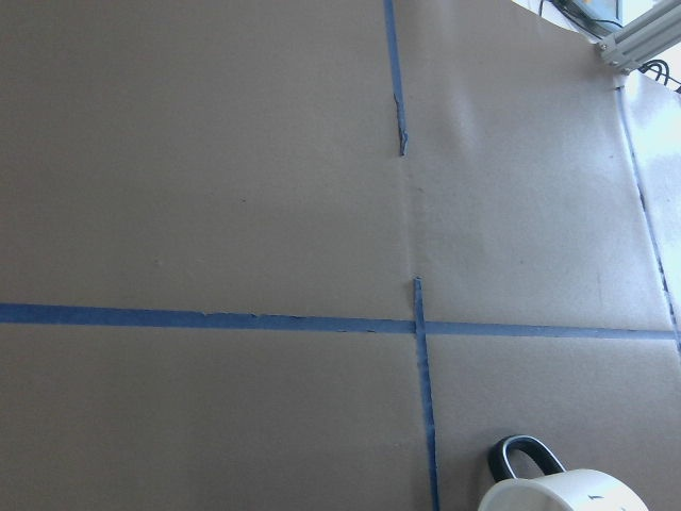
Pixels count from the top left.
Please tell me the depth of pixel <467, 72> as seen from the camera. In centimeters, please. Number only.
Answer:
50.4
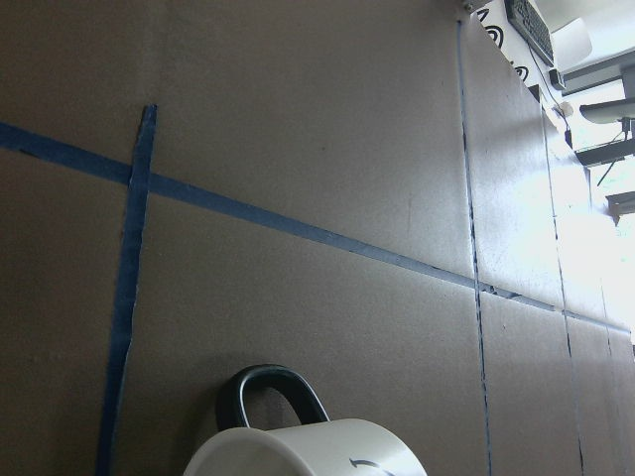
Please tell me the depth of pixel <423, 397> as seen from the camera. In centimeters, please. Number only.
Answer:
38.5
